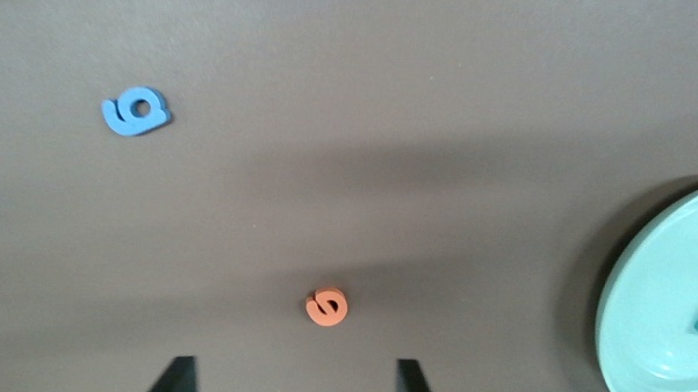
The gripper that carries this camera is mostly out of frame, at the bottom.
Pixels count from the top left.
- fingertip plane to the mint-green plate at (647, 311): 15 centimeters
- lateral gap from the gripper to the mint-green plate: right 24 centimeters
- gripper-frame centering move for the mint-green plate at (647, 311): right 24 centimeters and down 3 centimeters
